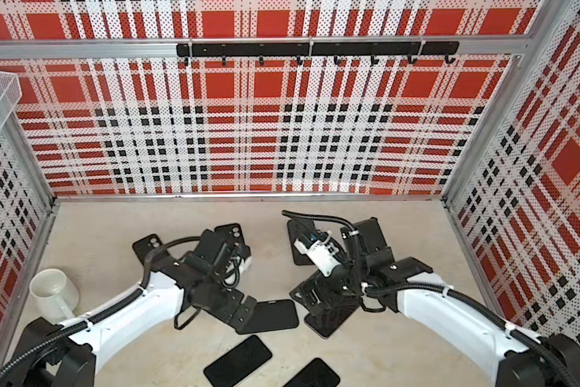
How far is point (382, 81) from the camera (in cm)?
100.9
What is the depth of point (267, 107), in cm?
106.1
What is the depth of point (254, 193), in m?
1.284
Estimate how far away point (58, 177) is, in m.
1.222
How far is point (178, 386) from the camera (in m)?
0.888
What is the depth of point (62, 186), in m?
1.237
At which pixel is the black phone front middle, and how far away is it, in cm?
(251, 353), 93.0 cm
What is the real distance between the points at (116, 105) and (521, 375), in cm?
96.5
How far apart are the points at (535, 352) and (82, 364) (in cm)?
49.6
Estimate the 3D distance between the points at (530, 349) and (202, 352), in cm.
62.5
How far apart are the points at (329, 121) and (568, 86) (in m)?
0.489
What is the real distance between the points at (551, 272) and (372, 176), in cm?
50.7
